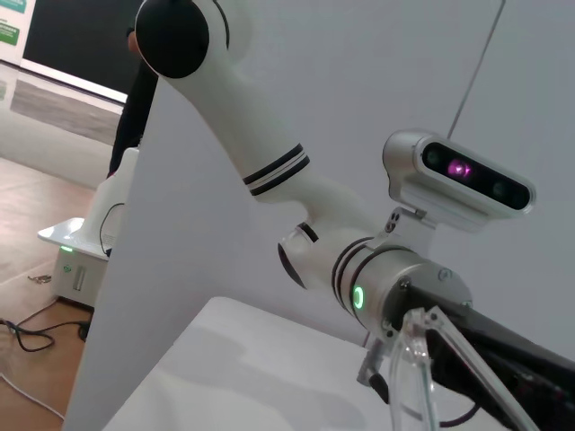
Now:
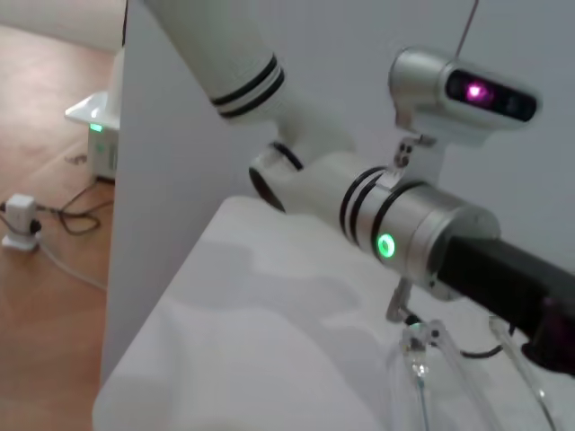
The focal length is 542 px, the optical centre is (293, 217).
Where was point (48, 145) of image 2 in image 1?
[14, 263]
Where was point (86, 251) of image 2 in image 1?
[36, 370]
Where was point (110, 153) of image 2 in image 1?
[77, 274]
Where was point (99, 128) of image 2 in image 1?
[70, 250]
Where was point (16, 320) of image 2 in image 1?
out of view
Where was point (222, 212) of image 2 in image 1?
[210, 305]
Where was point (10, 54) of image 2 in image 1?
out of view
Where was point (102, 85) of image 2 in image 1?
[79, 214]
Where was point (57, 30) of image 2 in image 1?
[39, 162]
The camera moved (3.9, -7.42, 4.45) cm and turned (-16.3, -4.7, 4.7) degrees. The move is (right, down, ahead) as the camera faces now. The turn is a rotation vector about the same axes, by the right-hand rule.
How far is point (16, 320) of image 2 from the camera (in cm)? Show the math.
Match in image 1: out of view, so can't triangulate
Depth ≈ 129.5 cm
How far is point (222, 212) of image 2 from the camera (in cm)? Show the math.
Match in image 1: (210, 305)
Lens distortion: small
Corrected for the turn = (210, 305) rotated by (16.3, 4.7, -4.7) degrees = (257, 154)
Disparity in y = 154 − 212 = -58 px
Pixels from centre = 154 − 217 = -63 px
Depth = (focal length × move down − pixels from centre × move ahead) / disparity = (542 × (-7.42) − (-63) × 4.45) / (-58) = (-4021.64 − (-280.35)) / (-58) = -3741.29 / (-58) = 64.5 cm
